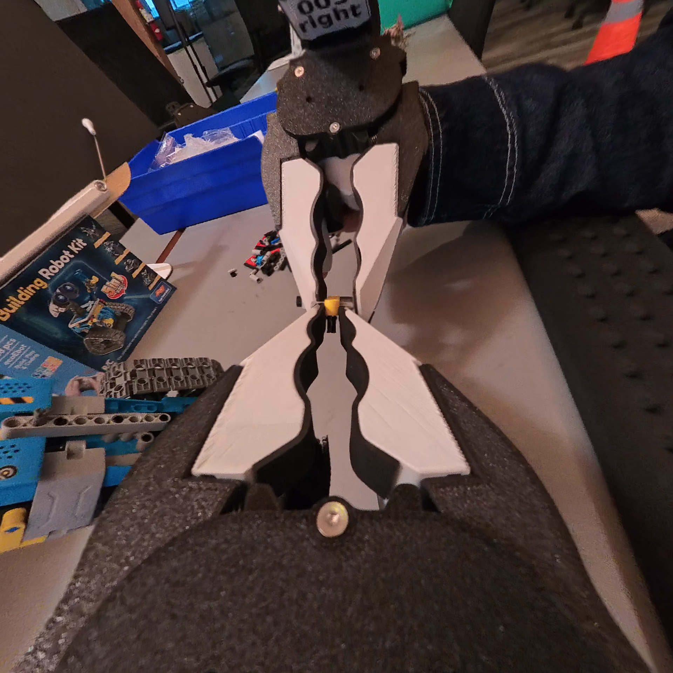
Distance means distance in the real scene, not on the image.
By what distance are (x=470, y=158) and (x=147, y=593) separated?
28.5cm

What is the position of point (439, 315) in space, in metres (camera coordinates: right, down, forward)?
(0.096, -0.019, 0.263)

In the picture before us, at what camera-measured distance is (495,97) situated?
210 millimetres

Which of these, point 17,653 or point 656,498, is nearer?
point 656,498

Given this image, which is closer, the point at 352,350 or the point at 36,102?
the point at 352,350

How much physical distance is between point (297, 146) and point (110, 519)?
18.5cm

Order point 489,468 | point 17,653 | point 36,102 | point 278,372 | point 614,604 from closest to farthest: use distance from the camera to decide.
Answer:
point 489,468, point 278,372, point 614,604, point 17,653, point 36,102

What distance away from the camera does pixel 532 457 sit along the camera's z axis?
18.1 centimetres

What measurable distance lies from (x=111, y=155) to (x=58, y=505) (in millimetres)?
419

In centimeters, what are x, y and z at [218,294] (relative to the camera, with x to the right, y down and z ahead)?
(-15.8, -5.6, 38.0)

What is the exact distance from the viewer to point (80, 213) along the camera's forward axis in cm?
31.7

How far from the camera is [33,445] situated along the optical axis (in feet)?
0.429

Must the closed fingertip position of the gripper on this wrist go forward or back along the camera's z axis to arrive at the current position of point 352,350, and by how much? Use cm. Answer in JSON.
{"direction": "back", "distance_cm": 4.8}

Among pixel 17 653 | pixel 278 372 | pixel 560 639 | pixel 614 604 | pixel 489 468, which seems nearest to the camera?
pixel 560 639

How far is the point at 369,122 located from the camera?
0.151 m

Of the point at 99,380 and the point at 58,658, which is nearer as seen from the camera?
the point at 58,658

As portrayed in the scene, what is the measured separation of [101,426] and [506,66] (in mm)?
3453

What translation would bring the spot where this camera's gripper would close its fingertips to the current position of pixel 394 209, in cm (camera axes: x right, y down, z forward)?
(3.1, -5.3, -0.3)

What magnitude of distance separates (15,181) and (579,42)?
3.573 meters

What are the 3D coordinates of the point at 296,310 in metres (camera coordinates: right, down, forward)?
(-0.045, -0.030, 0.321)

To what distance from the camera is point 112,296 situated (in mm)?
347

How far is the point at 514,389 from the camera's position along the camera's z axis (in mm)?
207

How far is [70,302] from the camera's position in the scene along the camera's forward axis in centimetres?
31.0

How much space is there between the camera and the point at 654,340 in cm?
18.1

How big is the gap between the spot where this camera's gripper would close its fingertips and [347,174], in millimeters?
93

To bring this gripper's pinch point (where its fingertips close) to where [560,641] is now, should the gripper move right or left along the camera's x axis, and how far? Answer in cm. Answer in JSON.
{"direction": "right", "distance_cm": 3.1}

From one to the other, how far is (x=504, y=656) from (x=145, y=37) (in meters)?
4.871
